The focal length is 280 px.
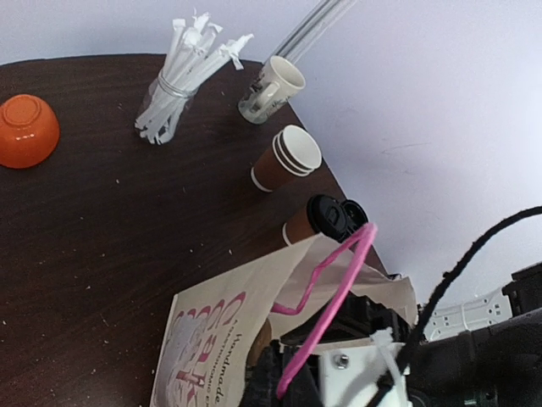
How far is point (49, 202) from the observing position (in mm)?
293

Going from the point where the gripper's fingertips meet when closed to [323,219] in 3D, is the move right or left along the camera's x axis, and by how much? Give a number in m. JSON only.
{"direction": "right", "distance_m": 0.070}

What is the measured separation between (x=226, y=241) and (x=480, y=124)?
1.943ft

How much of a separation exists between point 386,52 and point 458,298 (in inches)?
26.31

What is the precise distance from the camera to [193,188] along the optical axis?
0.45 m

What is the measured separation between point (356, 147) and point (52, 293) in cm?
72.4

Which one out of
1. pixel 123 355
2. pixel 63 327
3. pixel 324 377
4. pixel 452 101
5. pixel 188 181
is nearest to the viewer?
pixel 324 377

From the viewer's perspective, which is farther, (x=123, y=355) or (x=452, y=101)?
(x=452, y=101)

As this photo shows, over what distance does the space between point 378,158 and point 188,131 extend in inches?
18.55

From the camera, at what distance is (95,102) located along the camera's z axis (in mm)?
389

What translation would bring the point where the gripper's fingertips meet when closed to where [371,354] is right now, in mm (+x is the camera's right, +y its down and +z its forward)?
(40, 11, 17)

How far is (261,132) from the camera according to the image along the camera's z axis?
62.0cm

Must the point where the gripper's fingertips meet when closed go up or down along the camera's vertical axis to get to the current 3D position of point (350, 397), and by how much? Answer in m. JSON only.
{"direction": "down", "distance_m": 0.021}

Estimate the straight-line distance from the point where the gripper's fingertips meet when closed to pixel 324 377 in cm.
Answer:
2.0

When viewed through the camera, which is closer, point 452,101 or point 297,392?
point 297,392

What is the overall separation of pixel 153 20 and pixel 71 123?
269 millimetres

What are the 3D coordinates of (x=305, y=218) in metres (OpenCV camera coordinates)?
(0.044, 0.011, 0.472)

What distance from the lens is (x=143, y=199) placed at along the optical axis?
38.7cm

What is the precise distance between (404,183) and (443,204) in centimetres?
11.4

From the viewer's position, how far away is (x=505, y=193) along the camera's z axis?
509 millimetres

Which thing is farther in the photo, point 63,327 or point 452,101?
point 452,101

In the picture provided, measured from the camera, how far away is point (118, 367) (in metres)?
0.27

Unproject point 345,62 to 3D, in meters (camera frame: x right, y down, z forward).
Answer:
(0.176, -0.398, 0.675)

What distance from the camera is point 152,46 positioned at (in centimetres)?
50.0

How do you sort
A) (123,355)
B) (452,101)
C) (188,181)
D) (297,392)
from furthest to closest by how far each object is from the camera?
(452,101), (188,181), (123,355), (297,392)

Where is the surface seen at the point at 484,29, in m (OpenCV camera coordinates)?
(0.456, -0.404, 0.426)

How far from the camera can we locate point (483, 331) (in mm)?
125
